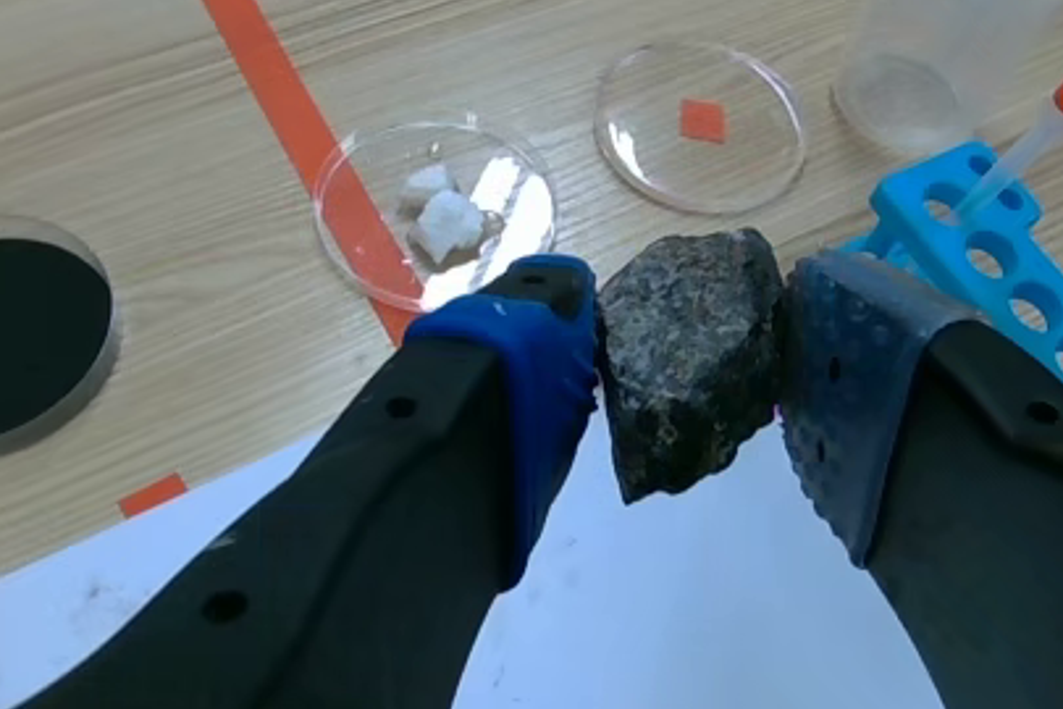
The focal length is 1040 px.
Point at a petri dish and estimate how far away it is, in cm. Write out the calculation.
Location: (694, 124)
Endpoints: (597, 128), (801, 128)
Size in the image = 801 - 597 = 204 px
Physical size ~ 9.1 cm
Distance = focal length * physical size / size in the image = 1040 * 9.1 / 204 = 46.4 cm
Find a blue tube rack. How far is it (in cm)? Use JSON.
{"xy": [935, 242], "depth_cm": 33.5}
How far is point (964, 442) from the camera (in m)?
0.107
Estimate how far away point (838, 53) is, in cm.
48.5
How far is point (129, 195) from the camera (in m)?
0.387
